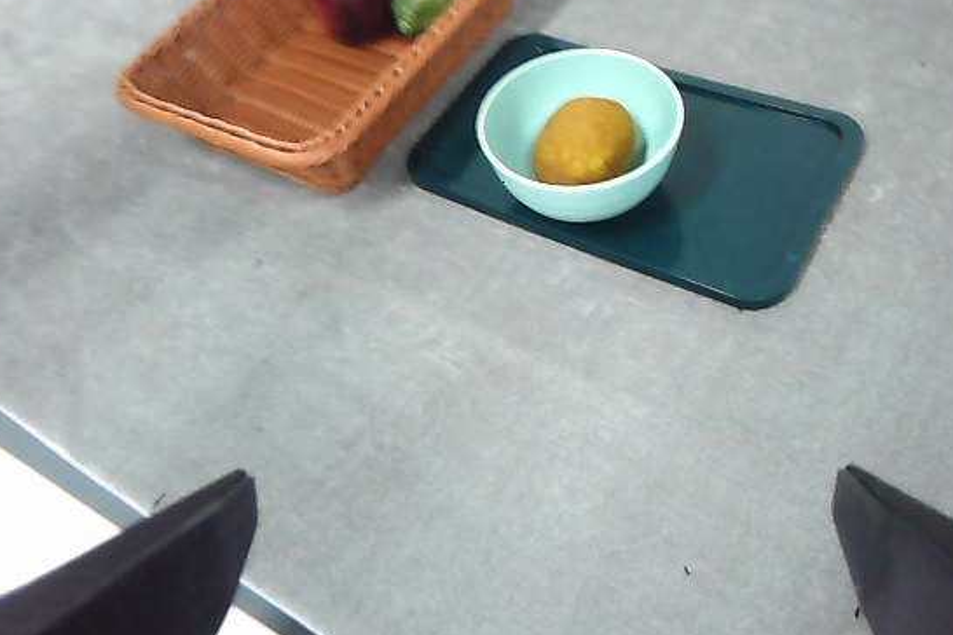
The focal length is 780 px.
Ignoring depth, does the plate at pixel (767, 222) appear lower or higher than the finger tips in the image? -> The plate at pixel (767, 222) is higher in the image.
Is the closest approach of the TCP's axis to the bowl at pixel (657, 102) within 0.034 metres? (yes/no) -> no
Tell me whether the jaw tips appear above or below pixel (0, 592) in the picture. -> The jaw tips appear above pixel (0, 592) in the picture.
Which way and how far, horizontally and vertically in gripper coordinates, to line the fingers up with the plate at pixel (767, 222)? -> The in-plane displacement from the gripper axis to the plate at pixel (767, 222) amounts to 0.132 metres to the right and 0.052 metres down.
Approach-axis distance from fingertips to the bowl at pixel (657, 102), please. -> 0.378 metres or so.
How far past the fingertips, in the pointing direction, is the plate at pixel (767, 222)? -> 0.350 metres or so.
